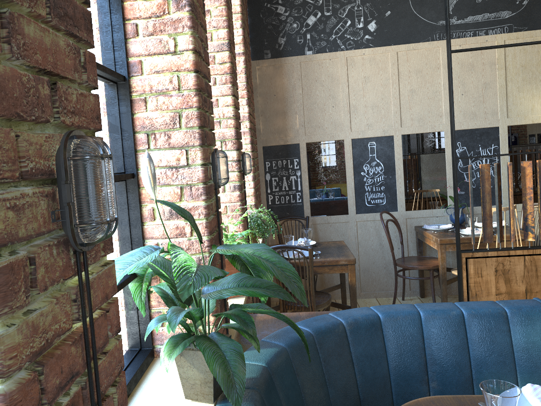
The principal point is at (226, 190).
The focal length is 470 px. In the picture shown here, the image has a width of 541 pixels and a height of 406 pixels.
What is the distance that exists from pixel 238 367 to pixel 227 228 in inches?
66.3

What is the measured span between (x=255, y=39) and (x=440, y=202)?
8.15 ft

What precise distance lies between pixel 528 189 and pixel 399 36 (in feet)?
7.50

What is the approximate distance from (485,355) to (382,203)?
9.58 feet

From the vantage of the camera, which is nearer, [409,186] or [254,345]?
[254,345]

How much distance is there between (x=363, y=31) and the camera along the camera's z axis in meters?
4.63

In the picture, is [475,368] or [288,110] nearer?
[475,368]

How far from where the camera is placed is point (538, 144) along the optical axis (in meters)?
4.49

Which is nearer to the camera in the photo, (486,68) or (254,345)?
(254,345)

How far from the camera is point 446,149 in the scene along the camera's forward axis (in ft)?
15.1

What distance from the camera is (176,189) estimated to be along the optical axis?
166 cm

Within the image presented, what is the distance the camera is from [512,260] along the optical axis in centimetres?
293

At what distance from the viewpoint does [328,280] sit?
4837mm

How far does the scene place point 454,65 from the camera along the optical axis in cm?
453

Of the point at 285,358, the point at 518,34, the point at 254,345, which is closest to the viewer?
the point at 254,345

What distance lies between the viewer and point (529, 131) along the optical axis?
4.49 m

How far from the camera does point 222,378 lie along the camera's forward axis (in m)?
1.18

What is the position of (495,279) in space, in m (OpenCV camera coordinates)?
(1.71, 0.56, 2.95)

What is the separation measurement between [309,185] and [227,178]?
3.13 meters

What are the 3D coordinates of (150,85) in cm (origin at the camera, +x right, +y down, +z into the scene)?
(-27, -37, 165)

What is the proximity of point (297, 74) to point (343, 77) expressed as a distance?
0.46 m

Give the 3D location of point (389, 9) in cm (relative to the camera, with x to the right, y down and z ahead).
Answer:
(160, -179, 459)

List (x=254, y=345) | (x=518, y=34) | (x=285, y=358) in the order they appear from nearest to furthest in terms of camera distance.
1. (x=254, y=345)
2. (x=285, y=358)
3. (x=518, y=34)
